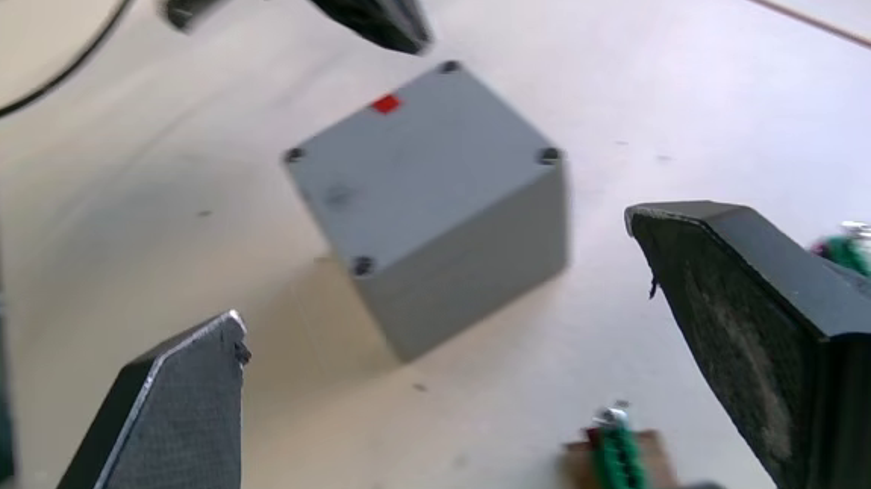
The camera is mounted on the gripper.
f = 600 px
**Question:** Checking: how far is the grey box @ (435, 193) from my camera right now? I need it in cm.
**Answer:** 19.5cm

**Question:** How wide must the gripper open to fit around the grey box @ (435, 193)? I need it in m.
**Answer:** 0.079m

